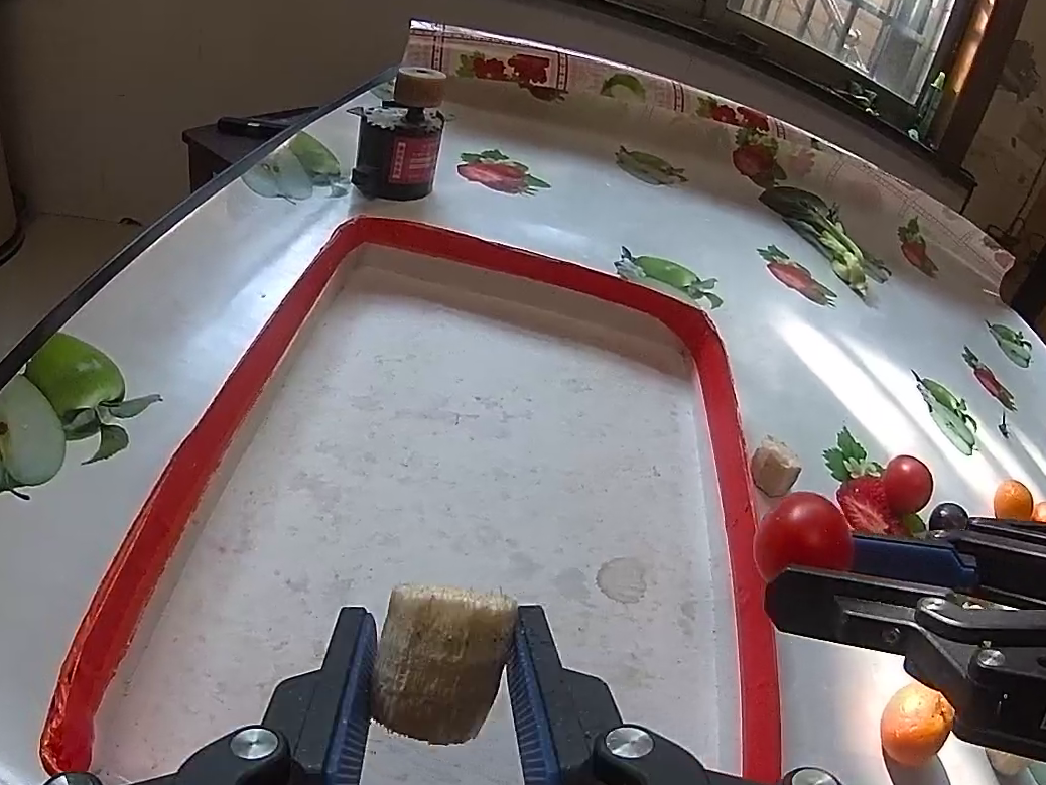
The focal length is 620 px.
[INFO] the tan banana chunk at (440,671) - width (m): 0.023
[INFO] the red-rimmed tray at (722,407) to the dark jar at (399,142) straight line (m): 0.264
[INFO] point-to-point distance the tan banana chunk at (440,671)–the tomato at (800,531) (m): 0.111
